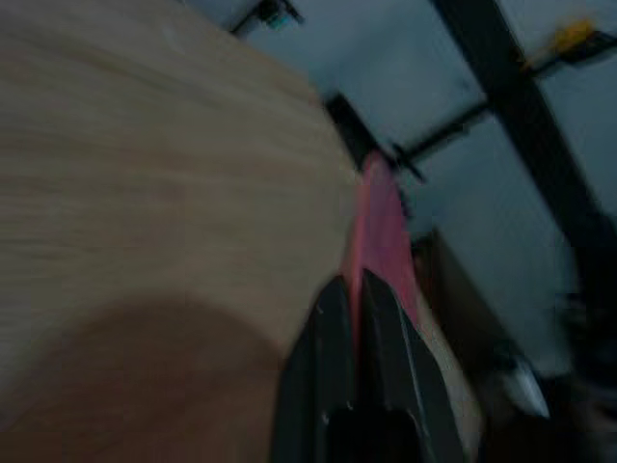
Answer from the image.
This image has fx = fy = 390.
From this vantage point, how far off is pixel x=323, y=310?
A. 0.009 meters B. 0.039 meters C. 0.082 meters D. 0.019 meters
C
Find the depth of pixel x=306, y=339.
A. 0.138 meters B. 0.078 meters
B
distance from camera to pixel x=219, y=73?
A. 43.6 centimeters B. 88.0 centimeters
A
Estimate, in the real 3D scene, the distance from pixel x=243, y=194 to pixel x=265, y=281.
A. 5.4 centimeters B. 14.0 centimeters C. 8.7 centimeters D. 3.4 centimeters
C
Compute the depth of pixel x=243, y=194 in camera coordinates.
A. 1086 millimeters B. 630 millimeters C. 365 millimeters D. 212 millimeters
C
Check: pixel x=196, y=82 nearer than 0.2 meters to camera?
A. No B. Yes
A
